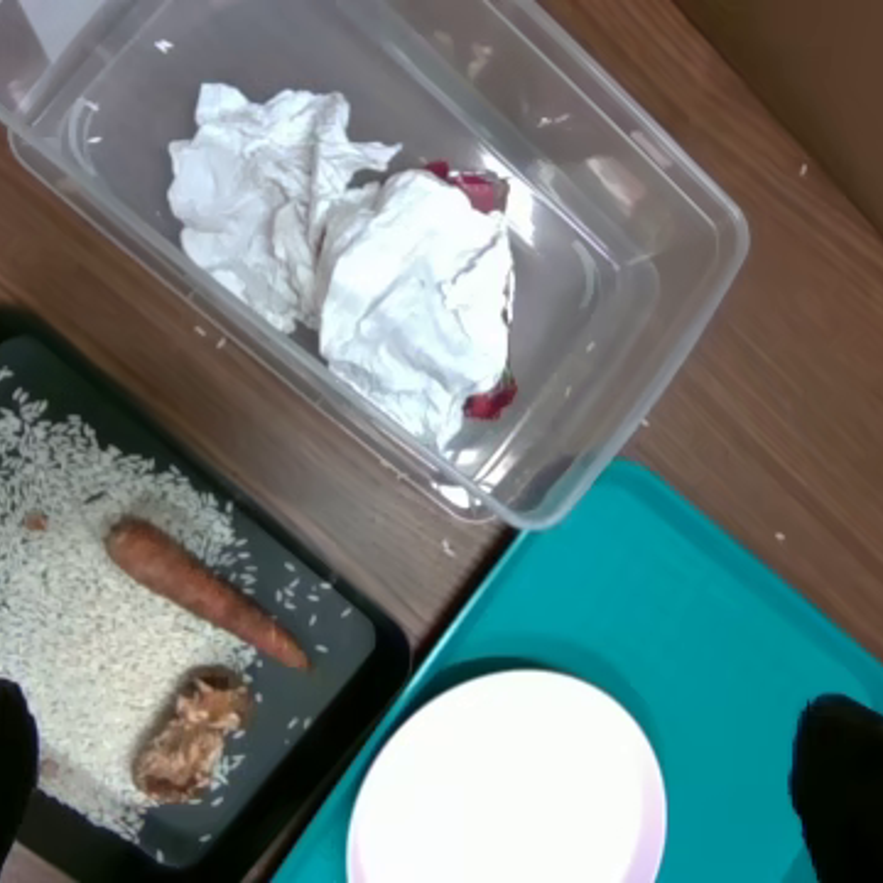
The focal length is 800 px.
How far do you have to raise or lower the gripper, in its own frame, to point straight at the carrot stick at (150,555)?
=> Down 14.5cm
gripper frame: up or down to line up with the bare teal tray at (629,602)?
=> Down
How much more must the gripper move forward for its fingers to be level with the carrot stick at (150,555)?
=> ~25.0cm
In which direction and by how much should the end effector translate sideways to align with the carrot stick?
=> Left 12.9cm
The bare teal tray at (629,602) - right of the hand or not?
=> Yep
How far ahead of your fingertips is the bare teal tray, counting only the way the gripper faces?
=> ~31.4cm
